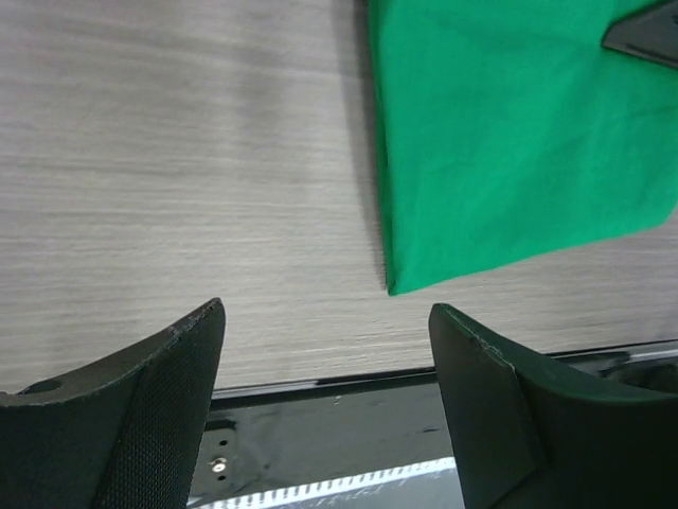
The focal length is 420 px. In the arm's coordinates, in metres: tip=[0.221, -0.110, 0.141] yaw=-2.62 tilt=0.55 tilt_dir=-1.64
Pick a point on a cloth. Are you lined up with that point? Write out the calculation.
Cloth: at (528, 138)
Where the gripper would land: (265, 205)
Gap right in the picture ~ 0.184 m
Gap up in the picture ~ 0.035 m
Picture right, in the arm's axes = (cos(yaw), sin(yaw)) = (cos(-2.62), sin(-2.62)) = (-0.867, -0.498)
Picture up, in the arm's axes = (-sin(yaw), cos(yaw)) = (0.498, -0.867)
Move = gap right * picture right + gap up * picture up = 0.184 * (-0.867, -0.498) + 0.035 * (0.498, -0.867) = (-0.142, -0.122) m
Target = tip + move = (0.221, -0.110) + (-0.142, -0.122) = (0.079, -0.232) m
Distance to move = sqrt((-0.142)**2 + (-0.122)**2) = 0.187 m
Lined up (within 0.02 m)? 0.187 >= 0.02, so no
